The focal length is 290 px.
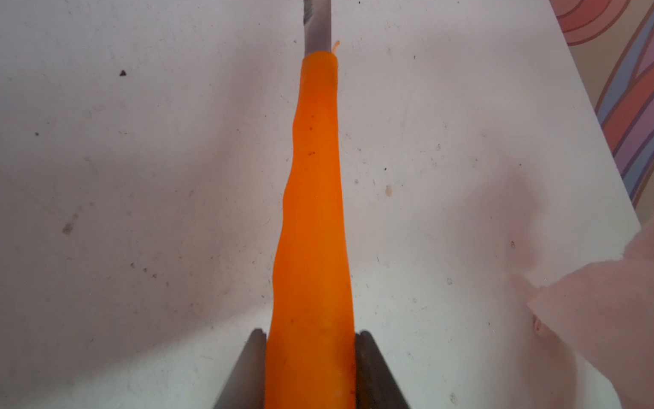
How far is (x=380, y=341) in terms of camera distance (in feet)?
0.628

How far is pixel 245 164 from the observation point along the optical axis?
16.9cm

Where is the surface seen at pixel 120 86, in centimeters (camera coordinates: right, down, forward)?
(-11.3, -6.0, 14.4)

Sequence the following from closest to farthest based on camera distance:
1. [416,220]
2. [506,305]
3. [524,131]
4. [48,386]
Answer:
[48,386], [416,220], [506,305], [524,131]

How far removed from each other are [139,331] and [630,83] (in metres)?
0.551

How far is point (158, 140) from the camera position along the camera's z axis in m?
0.150

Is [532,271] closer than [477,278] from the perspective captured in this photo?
No

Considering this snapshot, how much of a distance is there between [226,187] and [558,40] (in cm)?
42.6

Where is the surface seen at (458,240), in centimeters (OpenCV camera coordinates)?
(10.0, 2.5, 23.3)

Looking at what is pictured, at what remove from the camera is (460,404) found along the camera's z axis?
0.210m

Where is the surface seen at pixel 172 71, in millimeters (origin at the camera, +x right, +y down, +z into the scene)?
(-91, -73, 157)

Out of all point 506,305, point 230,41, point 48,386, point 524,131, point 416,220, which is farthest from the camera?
point 524,131

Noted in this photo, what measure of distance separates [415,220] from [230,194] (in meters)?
0.133

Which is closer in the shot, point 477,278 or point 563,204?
point 477,278

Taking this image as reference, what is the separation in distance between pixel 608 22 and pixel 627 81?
0.074m

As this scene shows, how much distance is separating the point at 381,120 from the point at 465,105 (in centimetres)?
9.6

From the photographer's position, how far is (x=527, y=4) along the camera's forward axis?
1.113 ft

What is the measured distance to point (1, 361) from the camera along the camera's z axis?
114 millimetres

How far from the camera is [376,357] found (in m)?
0.084

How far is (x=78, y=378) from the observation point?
0.407ft

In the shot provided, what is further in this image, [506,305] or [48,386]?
[506,305]

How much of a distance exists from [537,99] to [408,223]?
0.738ft

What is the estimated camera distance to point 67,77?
0.134 meters
